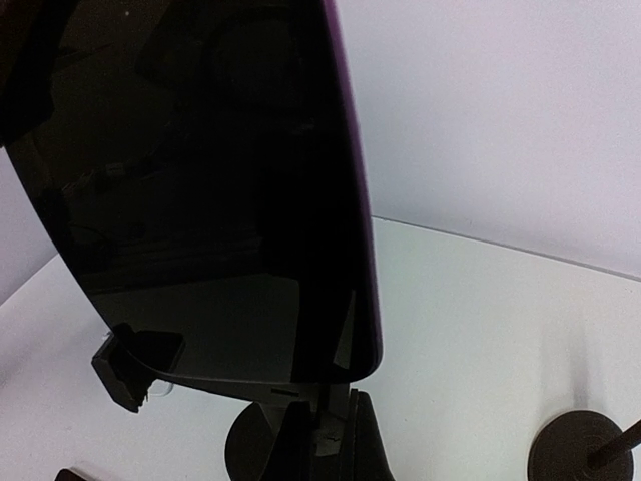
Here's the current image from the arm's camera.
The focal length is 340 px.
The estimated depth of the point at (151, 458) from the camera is 23.7 cm.
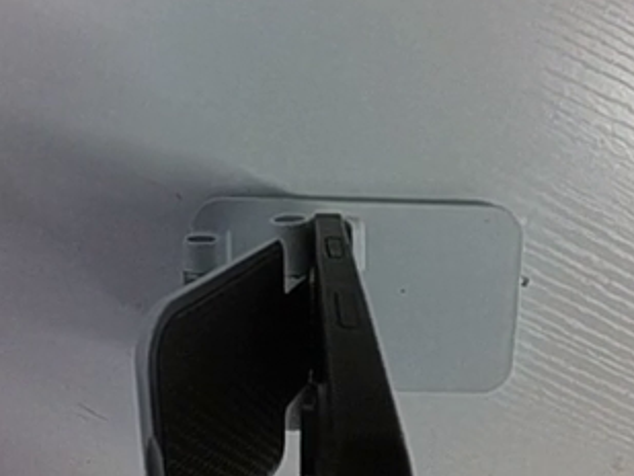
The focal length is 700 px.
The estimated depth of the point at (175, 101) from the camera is 23.4 cm.
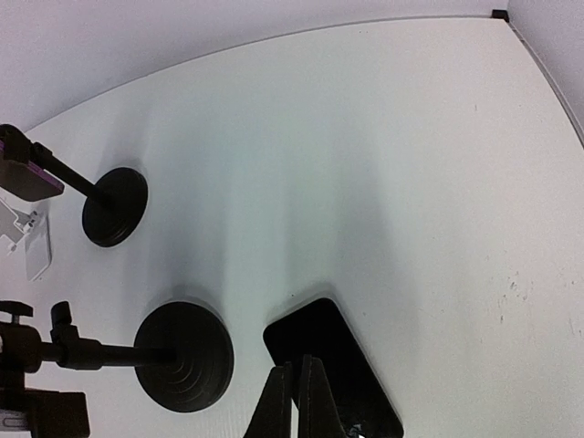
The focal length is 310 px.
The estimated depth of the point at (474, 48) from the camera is 34.2 cm.
